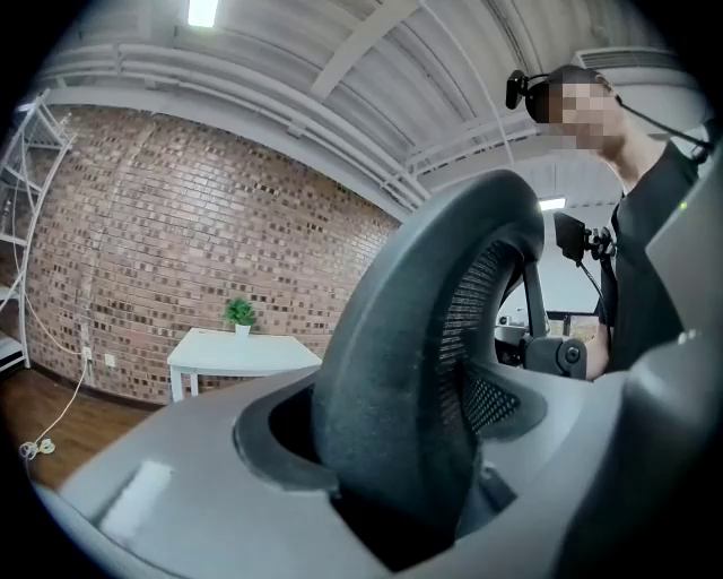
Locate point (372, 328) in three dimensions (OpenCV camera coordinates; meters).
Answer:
(0.004, 0.019, 0.073)

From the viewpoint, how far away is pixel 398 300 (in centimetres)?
7.5

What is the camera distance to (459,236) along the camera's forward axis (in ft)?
0.256

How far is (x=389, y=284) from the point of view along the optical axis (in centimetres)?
7.5

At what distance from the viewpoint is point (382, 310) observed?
7.4 centimetres

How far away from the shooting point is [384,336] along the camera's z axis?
74 millimetres

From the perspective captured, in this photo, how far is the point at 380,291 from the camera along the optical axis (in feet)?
0.248

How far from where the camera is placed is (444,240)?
7.7 centimetres

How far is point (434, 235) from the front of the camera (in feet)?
0.250

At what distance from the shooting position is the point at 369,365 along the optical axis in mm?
71
